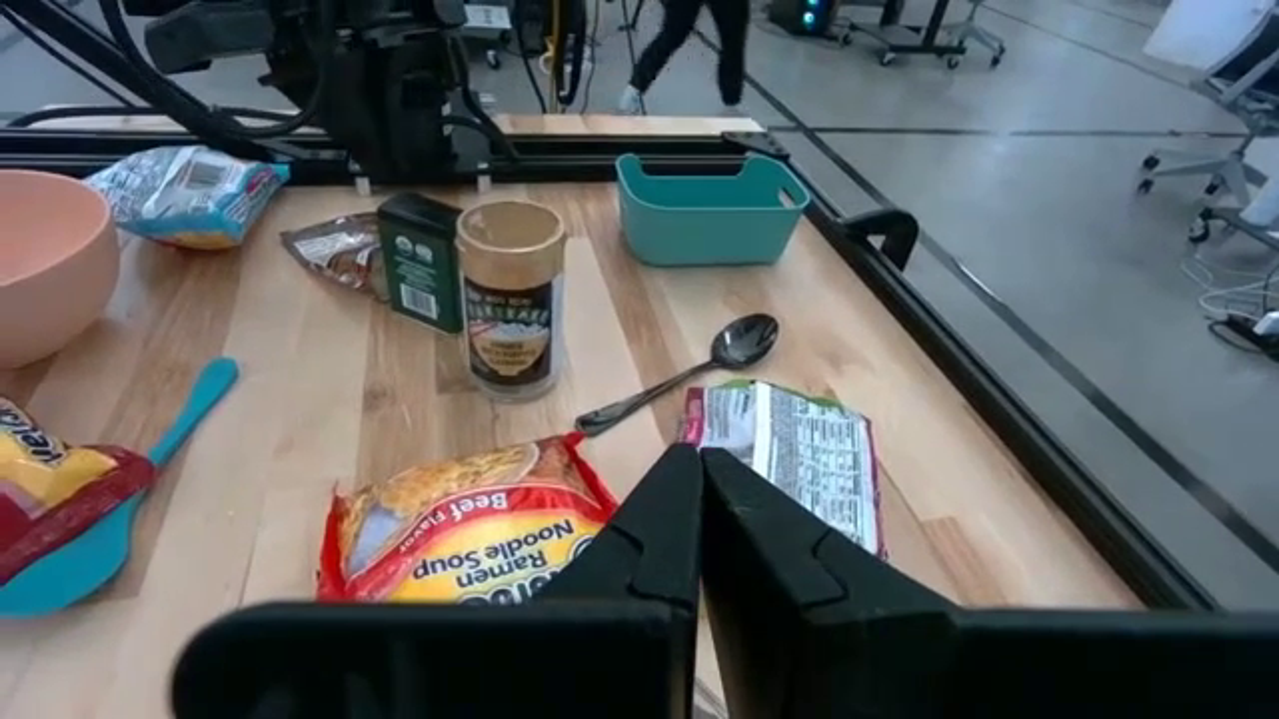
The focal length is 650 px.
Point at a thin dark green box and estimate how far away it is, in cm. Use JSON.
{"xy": [418, 260], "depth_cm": 42.2}
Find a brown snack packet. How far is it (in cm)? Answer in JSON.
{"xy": [328, 248], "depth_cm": 50.6}
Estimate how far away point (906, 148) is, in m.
3.381
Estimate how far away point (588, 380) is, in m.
0.431
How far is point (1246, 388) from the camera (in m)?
2.053
